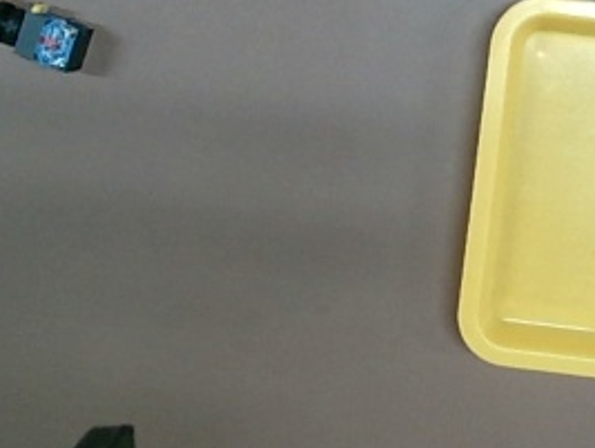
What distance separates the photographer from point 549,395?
64.5 centimetres

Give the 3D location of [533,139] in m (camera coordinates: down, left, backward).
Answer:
(-0.060, -0.170, -0.603)

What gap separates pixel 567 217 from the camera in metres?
0.611

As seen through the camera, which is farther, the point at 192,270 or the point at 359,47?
the point at 192,270

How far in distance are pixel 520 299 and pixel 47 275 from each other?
0.356 m

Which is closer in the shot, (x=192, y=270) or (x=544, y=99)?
(x=544, y=99)

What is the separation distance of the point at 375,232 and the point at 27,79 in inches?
10.99

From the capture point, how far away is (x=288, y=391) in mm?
684

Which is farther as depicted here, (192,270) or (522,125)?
(192,270)

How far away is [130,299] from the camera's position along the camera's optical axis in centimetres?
69.1

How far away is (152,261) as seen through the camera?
681 mm

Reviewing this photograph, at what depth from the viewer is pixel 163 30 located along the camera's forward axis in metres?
0.638

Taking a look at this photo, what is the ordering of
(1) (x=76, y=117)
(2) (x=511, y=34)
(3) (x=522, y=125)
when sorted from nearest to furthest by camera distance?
(2) (x=511, y=34), (3) (x=522, y=125), (1) (x=76, y=117)

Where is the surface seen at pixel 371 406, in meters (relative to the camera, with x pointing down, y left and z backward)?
(0.138, -0.058, -0.675)

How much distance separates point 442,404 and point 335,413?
0.082m

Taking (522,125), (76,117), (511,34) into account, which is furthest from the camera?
(76,117)

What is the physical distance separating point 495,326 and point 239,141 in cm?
23.1

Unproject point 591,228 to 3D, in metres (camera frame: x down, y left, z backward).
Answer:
(0.004, -0.214, -0.610)

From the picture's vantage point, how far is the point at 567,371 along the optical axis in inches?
24.05

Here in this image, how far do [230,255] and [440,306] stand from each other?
16.1 centimetres

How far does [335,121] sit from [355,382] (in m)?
0.199

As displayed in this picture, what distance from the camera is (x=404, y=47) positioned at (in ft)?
1.990

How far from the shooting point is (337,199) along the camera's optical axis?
0.642m
